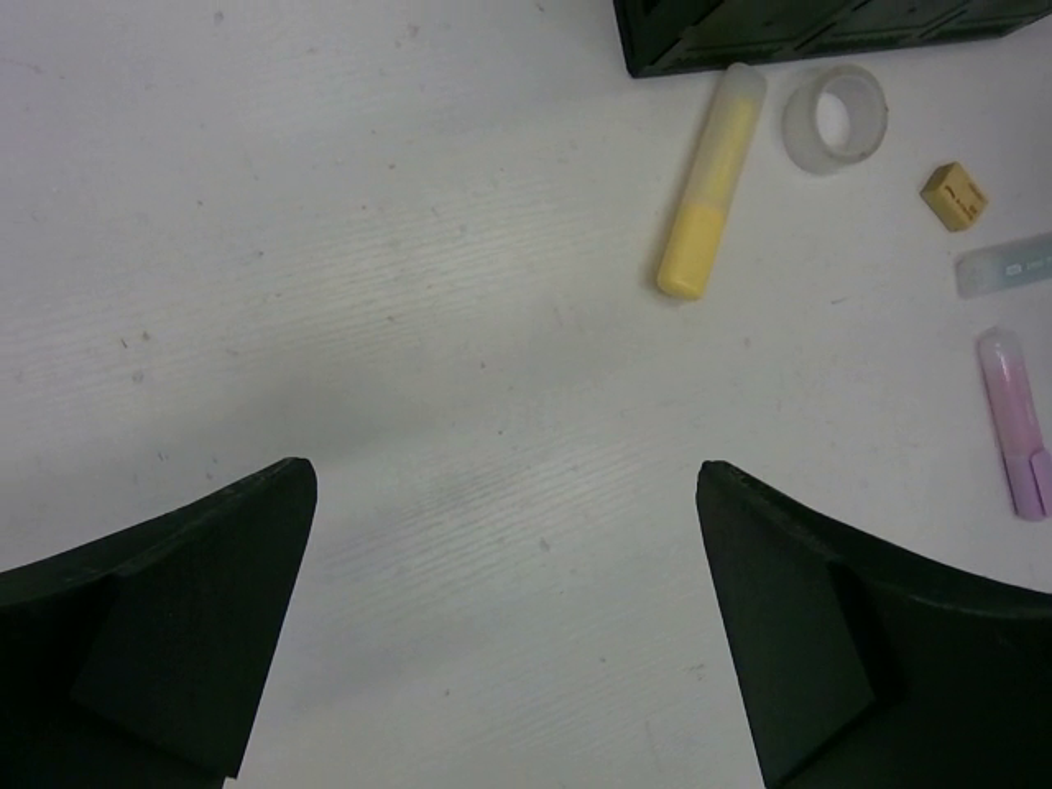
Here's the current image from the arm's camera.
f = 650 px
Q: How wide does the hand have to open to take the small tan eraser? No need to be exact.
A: 35 mm
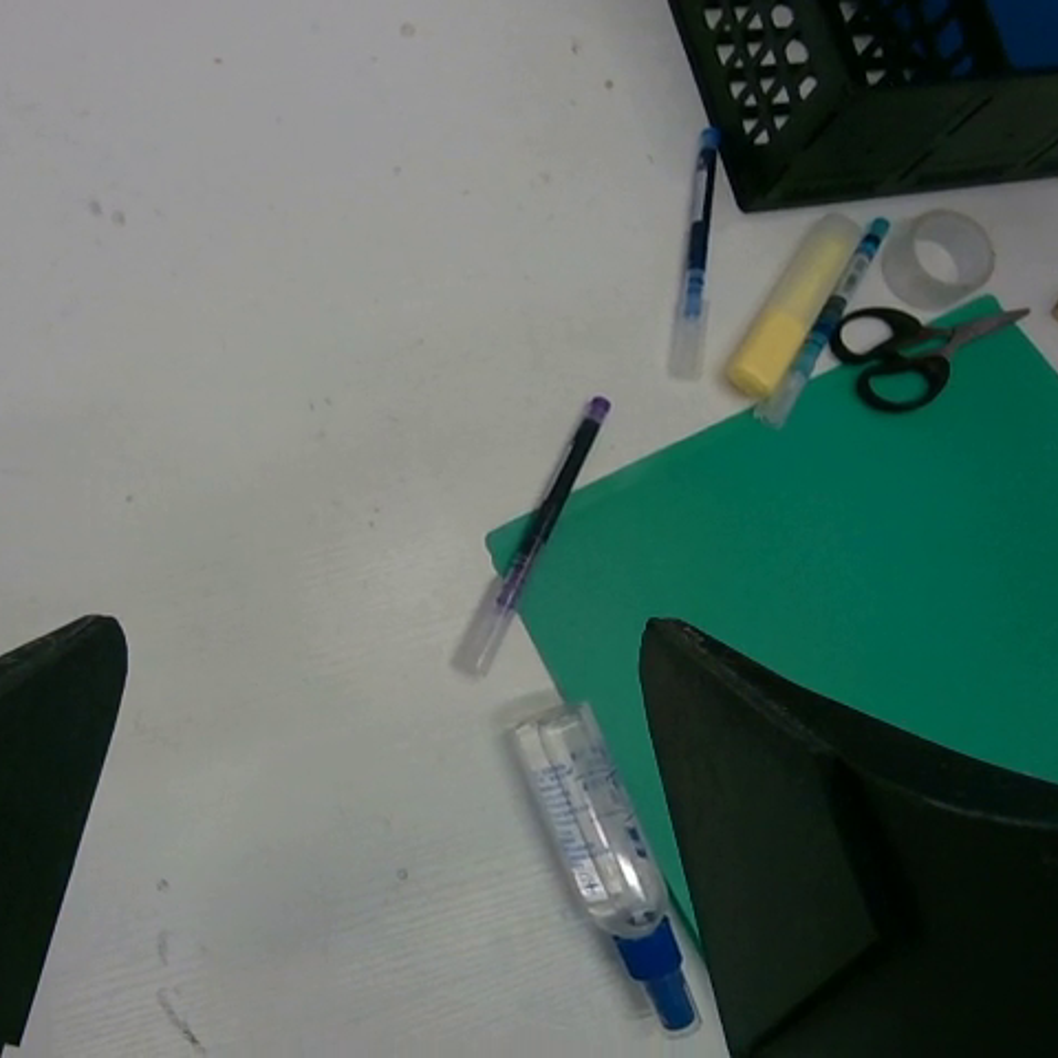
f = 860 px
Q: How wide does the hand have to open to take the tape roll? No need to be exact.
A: 59 mm
